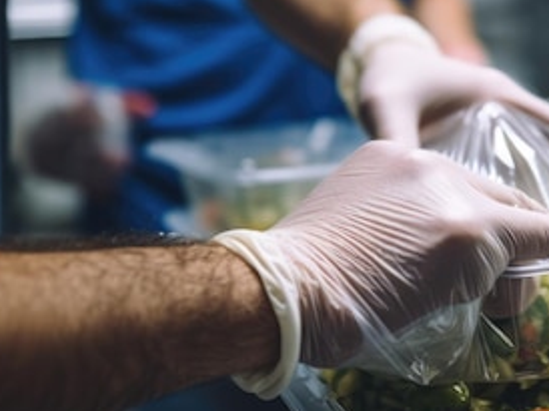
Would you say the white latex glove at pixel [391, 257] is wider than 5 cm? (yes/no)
Yes
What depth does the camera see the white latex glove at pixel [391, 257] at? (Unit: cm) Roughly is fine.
59 cm
